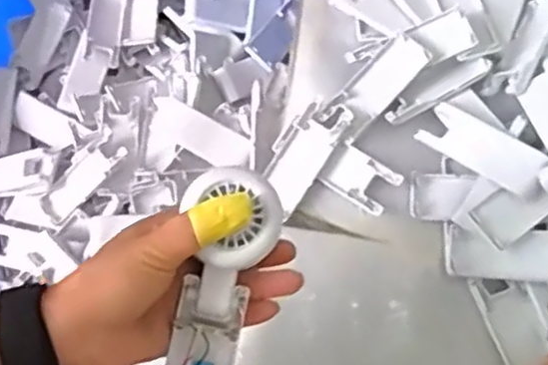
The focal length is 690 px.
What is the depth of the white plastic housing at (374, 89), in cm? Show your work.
Opposite edges: (426, 50), (342, 141)
Physical size ≈ 10.5 cm
Size in the image = √((426 − 342)² + (141 − 50)²) = 124 px
Distance = focal length × physical size ÷ size in the image = 690 × 10.5 ÷ 124 = 58.4 cm
